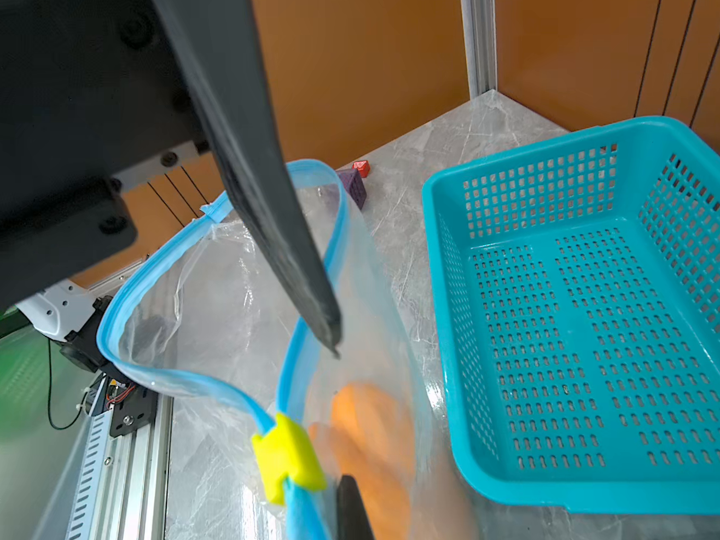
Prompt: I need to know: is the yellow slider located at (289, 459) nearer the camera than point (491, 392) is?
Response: yep

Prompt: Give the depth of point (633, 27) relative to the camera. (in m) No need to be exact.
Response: 0.47 meters

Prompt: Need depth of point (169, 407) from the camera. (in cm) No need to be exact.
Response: 51 centimeters

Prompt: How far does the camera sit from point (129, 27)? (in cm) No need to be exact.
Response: 8 centimeters

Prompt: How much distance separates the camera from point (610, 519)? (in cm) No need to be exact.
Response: 30 centimeters

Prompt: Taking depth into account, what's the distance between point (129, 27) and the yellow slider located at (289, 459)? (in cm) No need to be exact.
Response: 10 centimeters

